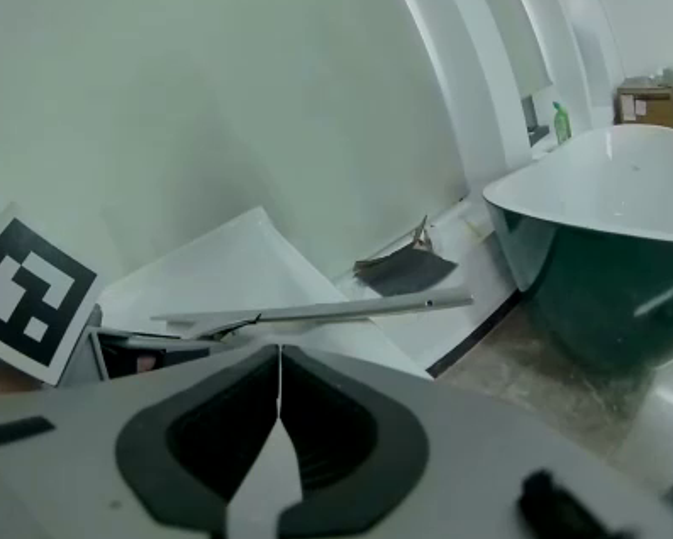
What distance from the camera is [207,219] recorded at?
62.3 centimetres

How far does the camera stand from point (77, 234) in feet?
1.53

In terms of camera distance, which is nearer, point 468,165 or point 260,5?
point 260,5

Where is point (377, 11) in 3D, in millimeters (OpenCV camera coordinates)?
(187, -829, 599)

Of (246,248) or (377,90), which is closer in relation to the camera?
(246,248)

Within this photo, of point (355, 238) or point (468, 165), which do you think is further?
point (468, 165)

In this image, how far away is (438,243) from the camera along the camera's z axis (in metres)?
0.84

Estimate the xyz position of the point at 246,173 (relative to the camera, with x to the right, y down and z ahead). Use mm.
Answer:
(-239, -257, 626)

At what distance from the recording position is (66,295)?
78mm

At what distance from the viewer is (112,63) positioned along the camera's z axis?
1.147 ft

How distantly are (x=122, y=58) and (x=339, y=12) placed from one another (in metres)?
0.66

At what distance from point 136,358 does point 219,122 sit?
63.2 centimetres

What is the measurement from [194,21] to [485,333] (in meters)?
1.47

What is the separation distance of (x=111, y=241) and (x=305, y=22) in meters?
0.85

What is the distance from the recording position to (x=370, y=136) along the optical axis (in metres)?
0.75

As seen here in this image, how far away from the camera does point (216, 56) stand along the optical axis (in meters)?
0.47

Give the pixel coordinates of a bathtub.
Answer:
(629, 211)

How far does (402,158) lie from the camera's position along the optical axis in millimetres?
834
